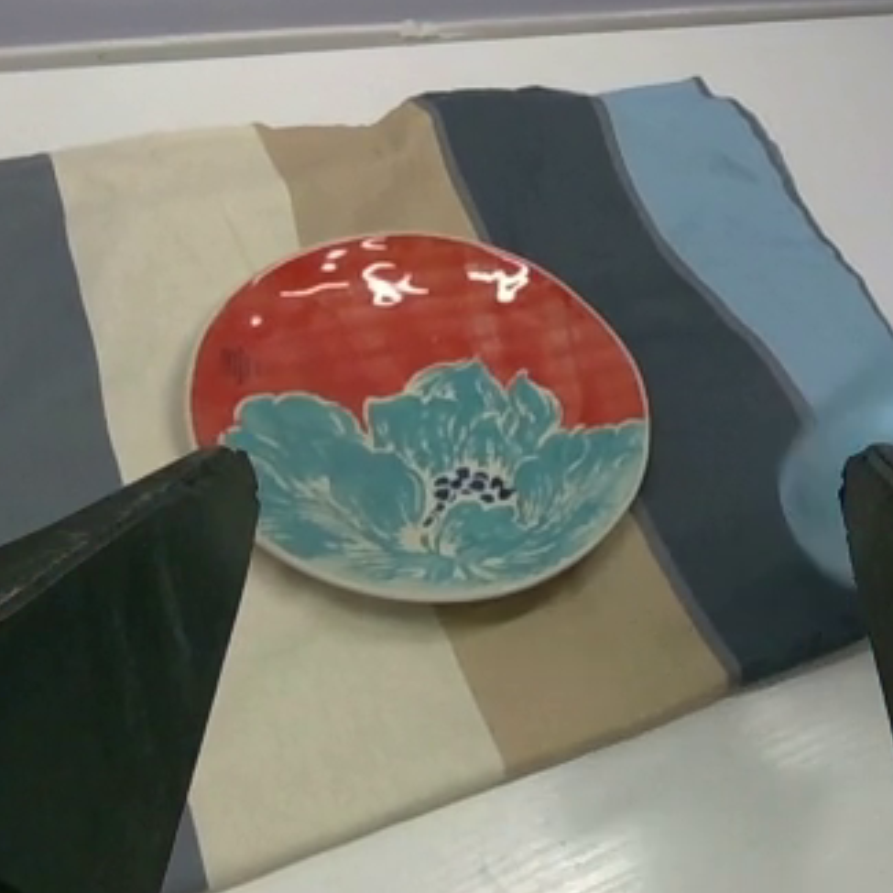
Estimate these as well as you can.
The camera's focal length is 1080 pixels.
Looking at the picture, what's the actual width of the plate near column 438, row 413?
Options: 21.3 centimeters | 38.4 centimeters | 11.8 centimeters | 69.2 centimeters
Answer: 21.3 centimeters
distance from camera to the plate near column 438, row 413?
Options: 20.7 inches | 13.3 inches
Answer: 20.7 inches
